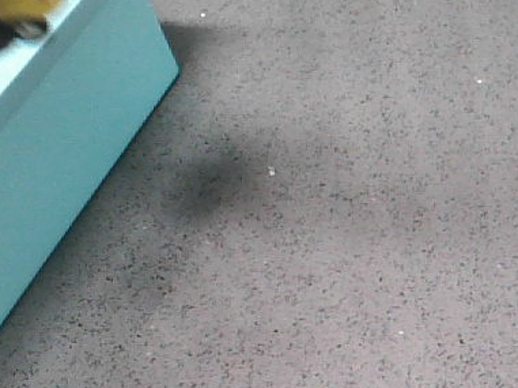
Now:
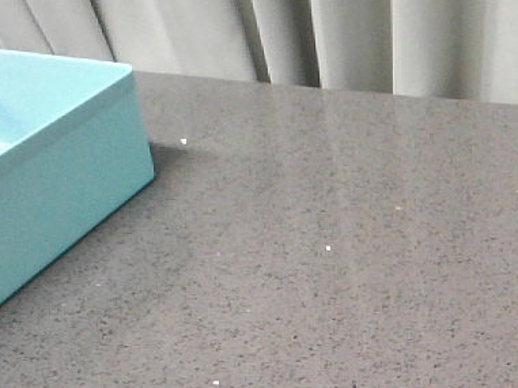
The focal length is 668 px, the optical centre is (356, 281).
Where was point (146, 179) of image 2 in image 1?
[169, 77]
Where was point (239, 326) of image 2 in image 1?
[313, 269]
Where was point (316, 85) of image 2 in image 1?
out of view
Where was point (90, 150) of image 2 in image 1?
[98, 63]
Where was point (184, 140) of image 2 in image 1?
[203, 14]
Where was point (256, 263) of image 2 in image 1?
[318, 180]
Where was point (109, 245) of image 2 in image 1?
[146, 173]
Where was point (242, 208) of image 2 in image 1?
[289, 104]
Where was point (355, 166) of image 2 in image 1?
[416, 25]
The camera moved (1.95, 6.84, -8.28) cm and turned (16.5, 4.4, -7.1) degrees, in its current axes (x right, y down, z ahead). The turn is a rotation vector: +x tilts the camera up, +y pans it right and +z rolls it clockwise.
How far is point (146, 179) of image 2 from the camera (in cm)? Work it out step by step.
Same point in image 1: (169, 77)
Lens distortion: small
Without the rotation = (169, 77) rotated by (-16.5, -4.4, 7.1) degrees = (137, 249)
Disparity in y = 249 - 179 = 70 px
Pixels from centre = 249 - 281 = -32 px
Depth = (focal length * move down - pixels from centre * move ahead) / disparity = (668 * 6.84 - (-32) * (-8.28)) / 70 = (4569.12 - 264.96) / 70 = 4304.16 / 70 = 61.5 cm
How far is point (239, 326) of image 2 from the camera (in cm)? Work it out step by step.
Same point in image 1: (313, 269)
Lens distortion: small
Without the rotation = (313, 269) rotated by (-16.5, -4.4, 7.1) degrees = (248, 457)
Disparity in y = 457 - 326 = 131 px
Pixels from centre = 457 - 281 = 176 px
Depth = (focal length * move down - pixels from centre * move ahead) / disparity = (668 * 6.84 - 176 * (-8.28)) / 131 = (4569.12 - (-1457.28)) / 131 = 6026.4 / 131 = 46.0 cm
